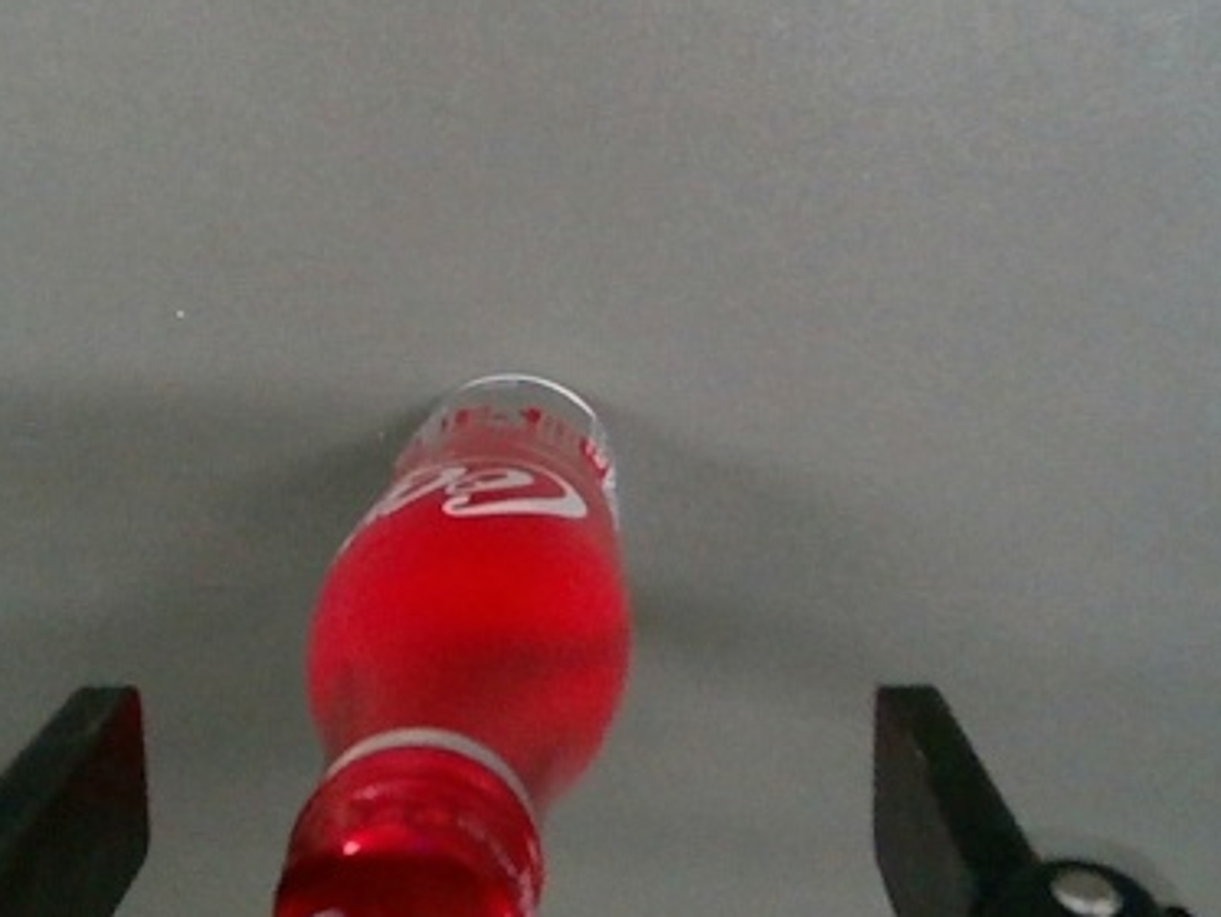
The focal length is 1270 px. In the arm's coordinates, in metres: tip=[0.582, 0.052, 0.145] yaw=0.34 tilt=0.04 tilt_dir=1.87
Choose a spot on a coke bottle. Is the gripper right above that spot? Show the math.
Coke bottle: pixel (463, 754)
Where the gripper would land: (495, 710)
Gap right in the picture ≈ -0.002 m
Gap up in the picture ≈ 0.004 m
Picture right, in the arm's axes = (cos(yaw), sin(yaw)) = (cos(0.34), sin(0.34)) = (0.943, 0.333)
Picture up, in the arm's axes = (-sin(yaw), cos(yaw)) = (-0.333, 0.943)
Move = gap right × picture right + gap up × picture up = -0.002 × (0.943, 0.333) + 0.004 × (-0.333, 0.943) = (-0.003, 0.003) m
Goal = tip + move = (0.582, 0.052) + (-0.003, 0.003) = (0.579, 0.055) m
Length of the move = √((-0.003)² + 0.003²) = 0.004 m
Lined up (within 0.02 m)? 0.004 < 0.02, so yes
